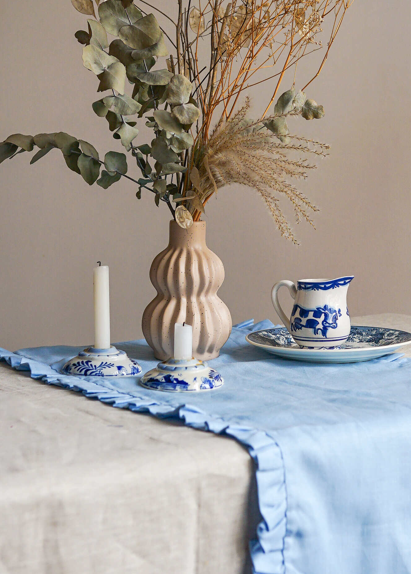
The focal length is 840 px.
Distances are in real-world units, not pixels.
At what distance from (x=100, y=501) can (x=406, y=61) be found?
2237 millimetres

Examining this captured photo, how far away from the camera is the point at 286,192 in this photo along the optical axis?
3.67ft

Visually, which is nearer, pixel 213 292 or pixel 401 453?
pixel 401 453

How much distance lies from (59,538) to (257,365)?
527 millimetres

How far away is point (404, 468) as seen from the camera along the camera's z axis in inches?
31.9

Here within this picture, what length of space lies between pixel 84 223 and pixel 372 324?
42.1 inches

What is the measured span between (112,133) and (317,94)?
0.64 metres

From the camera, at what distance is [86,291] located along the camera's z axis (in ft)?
7.78

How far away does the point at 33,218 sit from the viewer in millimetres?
2301

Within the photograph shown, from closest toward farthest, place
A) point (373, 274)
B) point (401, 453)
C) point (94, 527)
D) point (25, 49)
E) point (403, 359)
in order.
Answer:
point (94, 527) → point (401, 453) → point (403, 359) → point (25, 49) → point (373, 274)

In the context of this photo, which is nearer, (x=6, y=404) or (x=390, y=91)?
(x=6, y=404)

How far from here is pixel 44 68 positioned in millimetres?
2268

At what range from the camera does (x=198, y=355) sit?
1198 mm

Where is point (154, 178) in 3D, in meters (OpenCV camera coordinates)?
(-0.07, -0.15, 1.18)

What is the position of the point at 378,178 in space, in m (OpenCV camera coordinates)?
(0.55, -0.34, 2.62)

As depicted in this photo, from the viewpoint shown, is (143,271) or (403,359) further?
(143,271)

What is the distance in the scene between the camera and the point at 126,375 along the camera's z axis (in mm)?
1082

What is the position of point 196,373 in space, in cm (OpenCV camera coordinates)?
(-1, 10, 99)

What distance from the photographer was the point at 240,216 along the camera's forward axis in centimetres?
251

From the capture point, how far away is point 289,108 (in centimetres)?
113

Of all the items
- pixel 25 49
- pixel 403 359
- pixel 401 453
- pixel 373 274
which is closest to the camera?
pixel 401 453

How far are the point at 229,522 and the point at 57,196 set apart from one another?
170 centimetres

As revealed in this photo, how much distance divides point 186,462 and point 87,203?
1.70 meters
